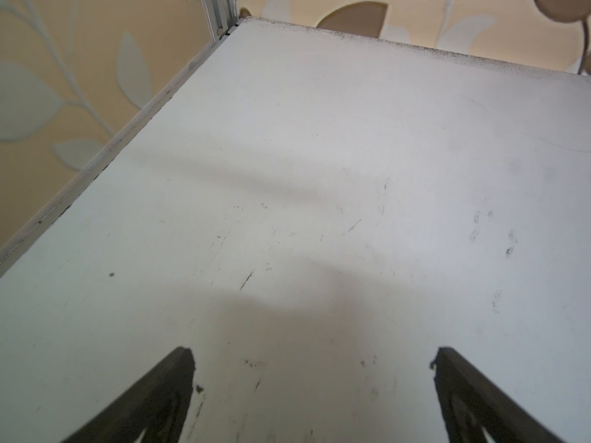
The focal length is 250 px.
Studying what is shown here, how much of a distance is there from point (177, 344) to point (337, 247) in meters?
0.109

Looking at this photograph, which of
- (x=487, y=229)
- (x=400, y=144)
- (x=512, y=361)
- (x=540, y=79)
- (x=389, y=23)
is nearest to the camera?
(x=512, y=361)

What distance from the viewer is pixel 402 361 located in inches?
5.24

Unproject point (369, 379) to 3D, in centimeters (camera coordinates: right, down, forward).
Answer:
(4.0, 7.9, 13.0)

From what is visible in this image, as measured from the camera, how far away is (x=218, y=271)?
16.6 centimetres

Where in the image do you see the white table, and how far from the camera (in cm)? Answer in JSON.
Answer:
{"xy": [344, 154], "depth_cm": 21.8}

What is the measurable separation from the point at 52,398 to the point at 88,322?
35 millimetres

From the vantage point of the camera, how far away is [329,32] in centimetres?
34.1

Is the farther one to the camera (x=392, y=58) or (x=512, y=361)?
(x=392, y=58)

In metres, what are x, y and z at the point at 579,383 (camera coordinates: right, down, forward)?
(0.155, 0.083, 0.123)

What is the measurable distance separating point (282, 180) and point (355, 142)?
3.13 inches

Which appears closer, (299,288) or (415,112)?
(299,288)

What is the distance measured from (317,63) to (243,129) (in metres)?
0.139

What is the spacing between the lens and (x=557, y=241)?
16.6 cm

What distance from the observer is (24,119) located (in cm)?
22.5

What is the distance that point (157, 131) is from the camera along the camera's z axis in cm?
24.0

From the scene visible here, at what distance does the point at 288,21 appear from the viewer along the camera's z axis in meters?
0.387

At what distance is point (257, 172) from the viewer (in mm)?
209
